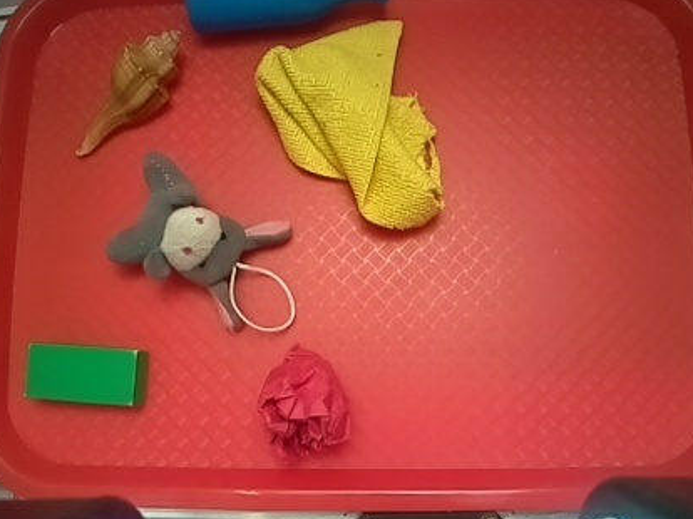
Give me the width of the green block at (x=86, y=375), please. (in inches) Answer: around 1.2 inches
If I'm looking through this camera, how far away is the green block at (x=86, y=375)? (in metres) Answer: around 0.300 metres
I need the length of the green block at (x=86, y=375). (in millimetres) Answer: around 69 millimetres
